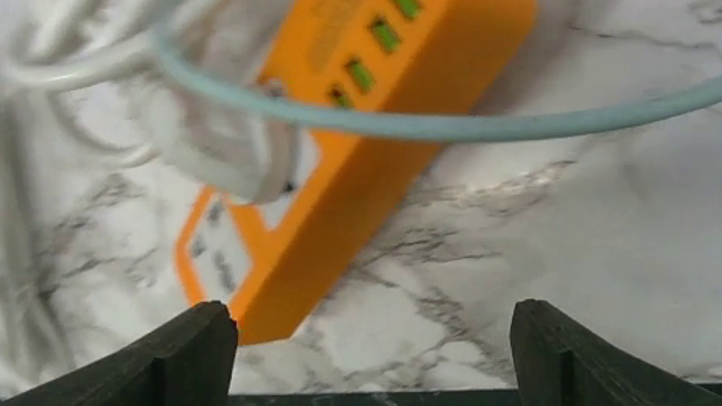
Question: what's the side-to-side gap from the fingers to the orange power strip
In centimetres, please. Reply in plain English.
Answer: Estimate: 1.0 cm right.

Question: I want to know how far the orange power strip is from the camera. In centimetres, please. Reply in plain English.
Answer: That's 13.9 cm.

